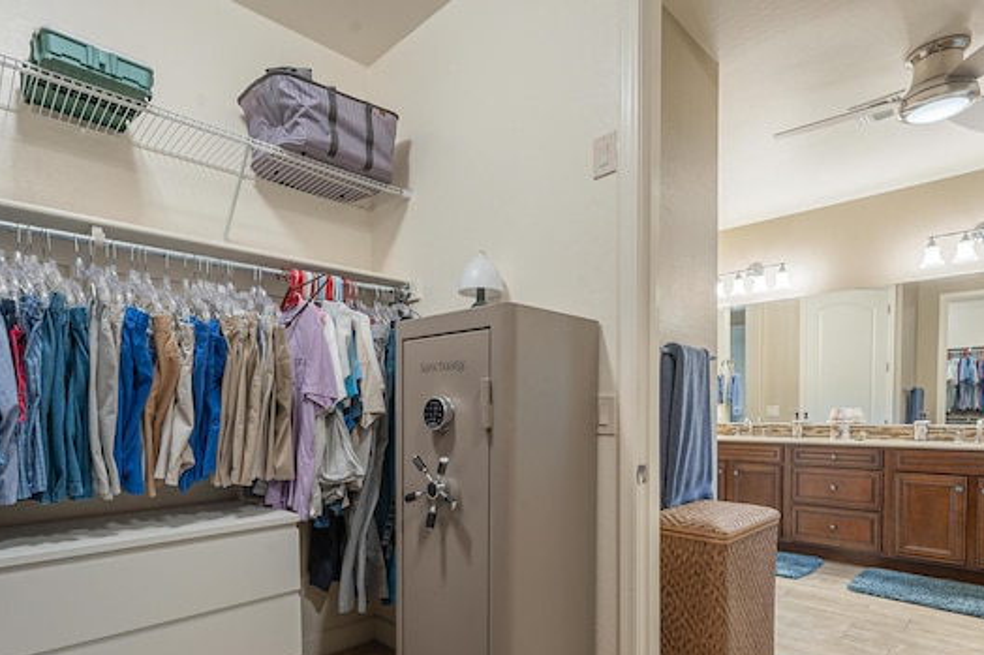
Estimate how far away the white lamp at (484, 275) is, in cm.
183.2
